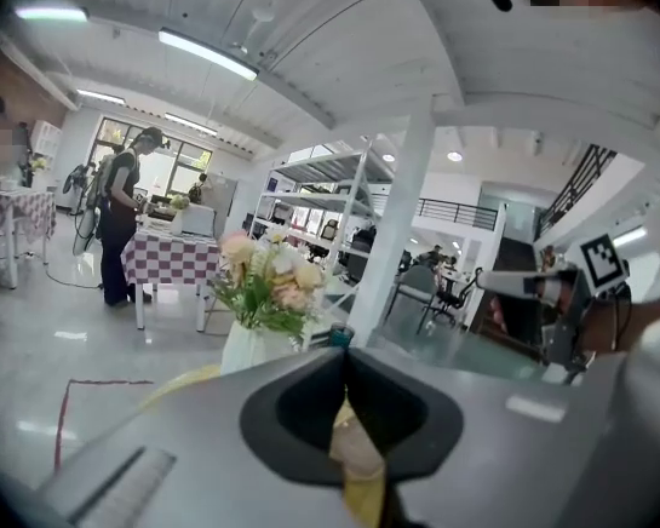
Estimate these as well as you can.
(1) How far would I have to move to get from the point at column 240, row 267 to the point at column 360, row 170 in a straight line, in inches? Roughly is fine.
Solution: approx. 56 in
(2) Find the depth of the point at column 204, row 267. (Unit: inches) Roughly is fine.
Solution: approx. 50 in
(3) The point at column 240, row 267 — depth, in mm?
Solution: approx. 221 mm
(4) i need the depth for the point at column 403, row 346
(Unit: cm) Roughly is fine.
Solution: approx. 173 cm
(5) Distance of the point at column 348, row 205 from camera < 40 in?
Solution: nope
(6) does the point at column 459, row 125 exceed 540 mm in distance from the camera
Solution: yep
